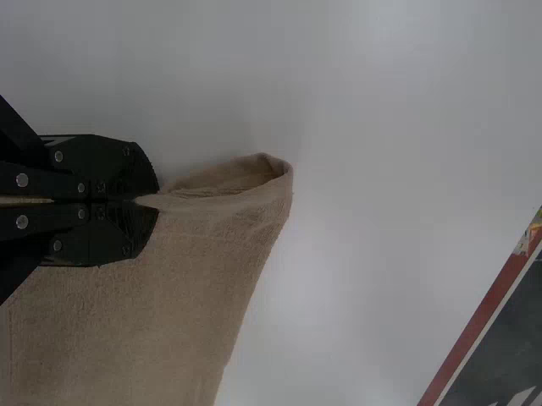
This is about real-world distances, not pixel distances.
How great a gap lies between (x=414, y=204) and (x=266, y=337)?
0.205 meters

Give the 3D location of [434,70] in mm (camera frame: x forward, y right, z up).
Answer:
(272, 135, 107)

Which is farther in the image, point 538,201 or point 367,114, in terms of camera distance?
point 538,201

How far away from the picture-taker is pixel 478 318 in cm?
262.6

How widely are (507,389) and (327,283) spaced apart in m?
5.019

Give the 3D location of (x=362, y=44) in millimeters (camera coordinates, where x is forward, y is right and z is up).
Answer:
(236, 66, 111)

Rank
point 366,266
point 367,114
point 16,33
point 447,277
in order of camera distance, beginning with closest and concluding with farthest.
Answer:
1. point 16,33
2. point 367,114
3. point 366,266
4. point 447,277

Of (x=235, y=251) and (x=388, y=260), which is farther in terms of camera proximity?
(x=388, y=260)

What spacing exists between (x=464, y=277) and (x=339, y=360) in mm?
206

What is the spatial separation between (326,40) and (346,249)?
19.3cm

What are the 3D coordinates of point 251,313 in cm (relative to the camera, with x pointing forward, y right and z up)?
(31.6, -1.8, -10.8)

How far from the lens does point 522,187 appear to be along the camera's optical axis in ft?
1.338

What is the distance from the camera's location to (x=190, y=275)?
27.4 cm

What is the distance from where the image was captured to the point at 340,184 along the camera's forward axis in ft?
0.942

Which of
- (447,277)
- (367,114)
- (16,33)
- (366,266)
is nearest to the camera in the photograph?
(16,33)

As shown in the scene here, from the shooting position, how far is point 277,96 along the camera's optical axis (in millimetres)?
237

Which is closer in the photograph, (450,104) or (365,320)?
(450,104)

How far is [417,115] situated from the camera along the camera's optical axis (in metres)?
0.286

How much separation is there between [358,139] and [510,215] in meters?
0.293

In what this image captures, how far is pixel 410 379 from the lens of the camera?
53.5cm

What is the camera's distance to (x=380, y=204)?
31.8 cm

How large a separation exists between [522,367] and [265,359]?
477.0 centimetres

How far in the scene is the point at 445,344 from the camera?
0.528m
